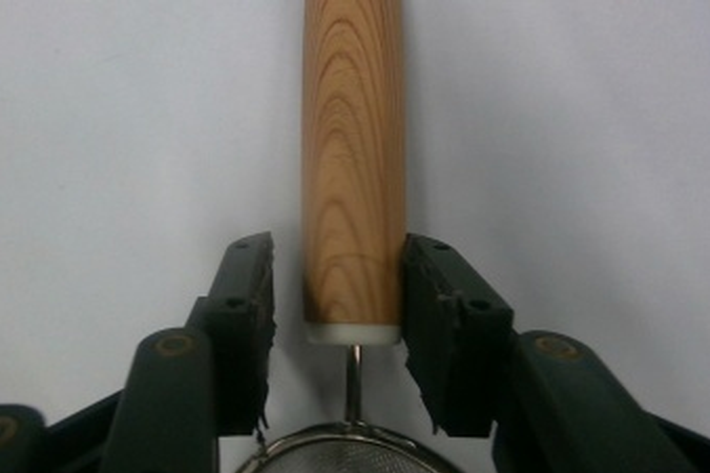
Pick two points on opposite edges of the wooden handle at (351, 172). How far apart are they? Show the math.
Real size: about 2.0 cm
Opposite edges: (303, 172), (404, 172)
Size in pixels = 404 - 303 = 101 px
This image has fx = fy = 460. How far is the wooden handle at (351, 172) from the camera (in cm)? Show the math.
Distance = focal length * real size / size in pixels = 460 * 2.0 / 101 = 9.1 cm
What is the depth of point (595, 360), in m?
0.065
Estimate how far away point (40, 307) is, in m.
0.121
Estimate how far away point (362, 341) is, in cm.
8.9
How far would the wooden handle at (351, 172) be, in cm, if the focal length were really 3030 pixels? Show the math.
Distance = focal length * real size / size in pixels = 3030 * 2.0 / 101 = 60.0 cm
